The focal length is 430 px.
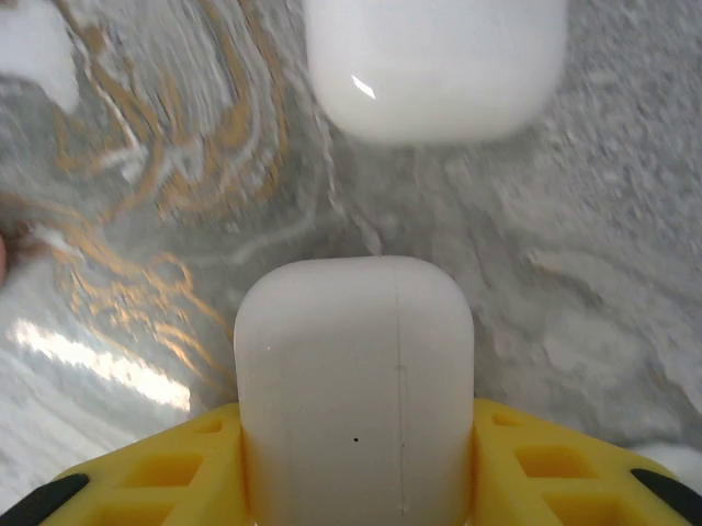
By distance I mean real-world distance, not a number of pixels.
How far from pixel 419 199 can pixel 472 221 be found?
0.012 meters

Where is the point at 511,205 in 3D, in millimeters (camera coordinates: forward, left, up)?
(91, -34, 12)

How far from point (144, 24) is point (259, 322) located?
0.063m

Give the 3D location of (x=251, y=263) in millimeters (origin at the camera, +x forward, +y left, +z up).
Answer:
(91, 21, 0)

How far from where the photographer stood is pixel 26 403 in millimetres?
93

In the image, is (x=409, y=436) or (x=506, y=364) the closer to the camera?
(x=409, y=436)

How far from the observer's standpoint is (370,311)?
2.96 inches

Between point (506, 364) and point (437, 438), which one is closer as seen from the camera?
point (437, 438)

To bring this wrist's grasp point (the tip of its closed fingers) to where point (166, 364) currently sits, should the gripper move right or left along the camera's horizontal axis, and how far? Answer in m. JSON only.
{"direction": "left", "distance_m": 0.042}

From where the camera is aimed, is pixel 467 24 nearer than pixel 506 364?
Yes

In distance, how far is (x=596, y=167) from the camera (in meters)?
0.091

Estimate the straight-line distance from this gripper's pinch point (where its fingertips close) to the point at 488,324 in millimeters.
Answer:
36

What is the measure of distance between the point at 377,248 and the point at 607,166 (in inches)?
2.05

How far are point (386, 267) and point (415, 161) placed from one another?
25 millimetres

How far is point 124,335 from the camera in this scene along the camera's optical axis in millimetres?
92

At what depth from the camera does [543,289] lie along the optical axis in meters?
0.094

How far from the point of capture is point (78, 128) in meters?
0.085

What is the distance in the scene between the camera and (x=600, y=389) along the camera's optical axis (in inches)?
3.88

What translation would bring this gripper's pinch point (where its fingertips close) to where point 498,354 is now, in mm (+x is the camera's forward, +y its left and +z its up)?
(3, -32, 15)

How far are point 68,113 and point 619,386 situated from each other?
5.24 inches

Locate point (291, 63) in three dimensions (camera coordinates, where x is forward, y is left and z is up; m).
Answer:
(0.085, 0.012, 0.040)

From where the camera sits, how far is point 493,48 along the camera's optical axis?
0.220 feet

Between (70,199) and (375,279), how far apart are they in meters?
0.065

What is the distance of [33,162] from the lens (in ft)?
0.281
